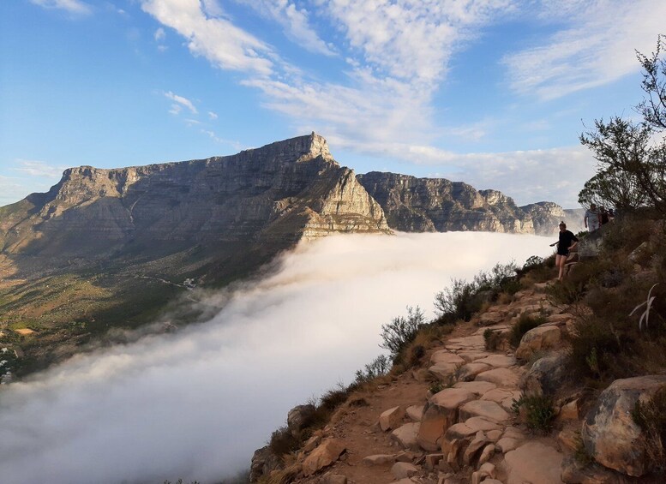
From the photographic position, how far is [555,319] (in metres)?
9.17

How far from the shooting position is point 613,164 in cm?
1200

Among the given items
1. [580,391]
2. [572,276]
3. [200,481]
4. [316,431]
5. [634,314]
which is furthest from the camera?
[200,481]

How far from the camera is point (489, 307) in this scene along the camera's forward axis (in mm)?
15477

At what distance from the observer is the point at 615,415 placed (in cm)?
393

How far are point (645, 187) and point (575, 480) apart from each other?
10082mm

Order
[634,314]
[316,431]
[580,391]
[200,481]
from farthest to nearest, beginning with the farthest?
[200,481]
[316,431]
[634,314]
[580,391]

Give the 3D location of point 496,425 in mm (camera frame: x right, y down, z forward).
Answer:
(2833, 3174, 5914)

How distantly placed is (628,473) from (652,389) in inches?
37.9

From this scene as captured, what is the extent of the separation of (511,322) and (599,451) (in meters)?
8.32

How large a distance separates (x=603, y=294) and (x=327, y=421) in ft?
25.7

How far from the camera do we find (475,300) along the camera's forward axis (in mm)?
16641

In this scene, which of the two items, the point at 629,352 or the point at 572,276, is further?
the point at 572,276

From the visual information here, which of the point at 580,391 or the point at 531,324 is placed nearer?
the point at 580,391

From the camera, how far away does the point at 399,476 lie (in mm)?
6020

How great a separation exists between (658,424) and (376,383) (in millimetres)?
8082

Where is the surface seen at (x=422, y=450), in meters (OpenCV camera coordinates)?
(1.73, 4.03, 6.61)

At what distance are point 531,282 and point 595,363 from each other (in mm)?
12821

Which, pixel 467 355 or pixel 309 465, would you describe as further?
pixel 467 355

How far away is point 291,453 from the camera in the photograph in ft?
28.8

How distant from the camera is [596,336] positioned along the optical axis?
5.66 metres

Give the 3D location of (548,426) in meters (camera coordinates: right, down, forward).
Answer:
(3.29, 2.81, 5.22)

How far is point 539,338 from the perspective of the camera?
8.09m
